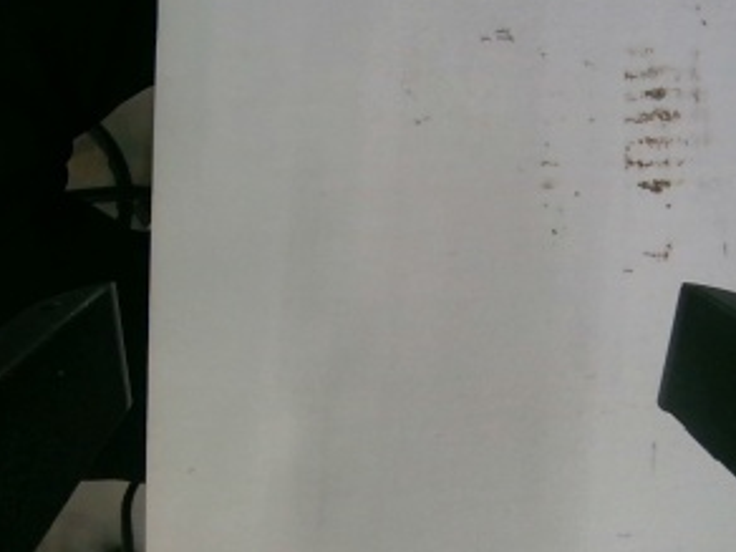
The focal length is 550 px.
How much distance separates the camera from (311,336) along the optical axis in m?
0.25

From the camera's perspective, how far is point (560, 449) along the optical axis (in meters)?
0.26

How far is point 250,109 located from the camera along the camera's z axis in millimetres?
246

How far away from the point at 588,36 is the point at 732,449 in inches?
9.36

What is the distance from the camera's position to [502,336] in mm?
260

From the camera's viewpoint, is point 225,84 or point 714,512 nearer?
point 225,84

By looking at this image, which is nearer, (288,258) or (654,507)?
(288,258)

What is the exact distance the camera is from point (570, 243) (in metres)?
0.27

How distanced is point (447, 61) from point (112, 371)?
22.3cm

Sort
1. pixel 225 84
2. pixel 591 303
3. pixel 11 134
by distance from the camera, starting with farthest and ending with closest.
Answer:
pixel 11 134
pixel 591 303
pixel 225 84

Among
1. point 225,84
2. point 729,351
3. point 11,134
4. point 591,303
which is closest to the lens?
point 729,351

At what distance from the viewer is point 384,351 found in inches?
9.95

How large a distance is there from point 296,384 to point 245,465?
42mm

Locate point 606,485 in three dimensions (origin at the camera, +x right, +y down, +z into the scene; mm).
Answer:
(113, 99, 266)

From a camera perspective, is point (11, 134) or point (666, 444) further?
point (11, 134)

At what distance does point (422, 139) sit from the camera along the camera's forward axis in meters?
0.26

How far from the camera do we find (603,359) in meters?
0.27

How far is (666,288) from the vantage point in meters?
0.27

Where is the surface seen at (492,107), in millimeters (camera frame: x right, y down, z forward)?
(59, -80, 261)

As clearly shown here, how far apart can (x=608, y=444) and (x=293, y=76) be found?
0.747ft

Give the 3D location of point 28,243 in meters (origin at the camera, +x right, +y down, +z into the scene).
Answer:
(-0.219, -0.021, 0.342)

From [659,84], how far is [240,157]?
0.21 m

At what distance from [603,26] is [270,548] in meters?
0.29
